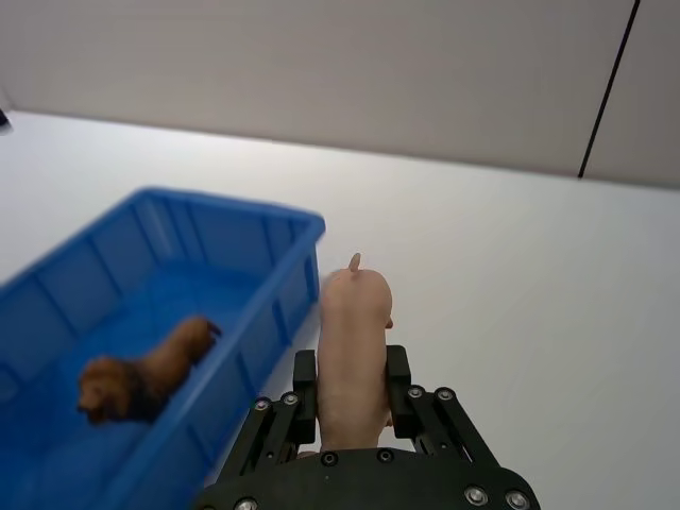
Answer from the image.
How far does the camera sit from the blue box at (235, 205)? Reply in plain English.
333 millimeters, roughly.

From where the camera is, is the pale pink pig doll at (353, 340) the more distant one compared to the surface at (150, 171)? Write 1 for yes and 0 for no.
0

Where along the depth axis is the surface at (116, 114), counting from the camera? Reply in plain English.
Depth: 681 millimeters.

Depth estimate for the surface at (135, 469), please. Reply in plain English.
174 millimeters or so.

Is the surface at (205, 374) at a shallower depth than the surface at (610, 223)? Write 1 for yes and 0 for no.
1

